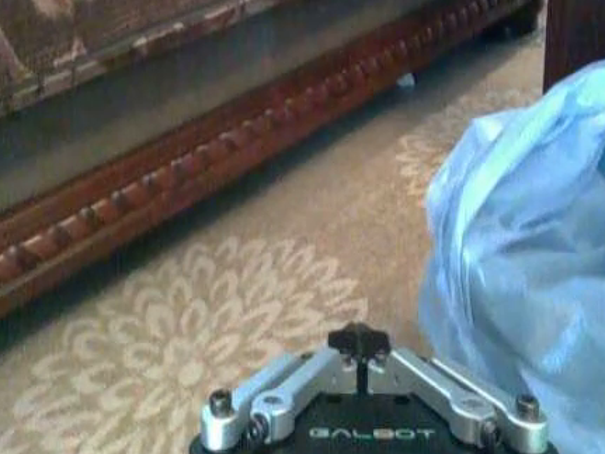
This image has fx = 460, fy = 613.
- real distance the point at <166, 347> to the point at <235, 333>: 0.086 m
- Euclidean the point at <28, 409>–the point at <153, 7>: 0.375 m
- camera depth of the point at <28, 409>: 0.560 m
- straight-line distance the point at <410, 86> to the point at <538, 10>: 0.439 m
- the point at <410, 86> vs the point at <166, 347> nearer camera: the point at <166, 347>
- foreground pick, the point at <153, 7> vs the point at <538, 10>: the point at <153, 7>
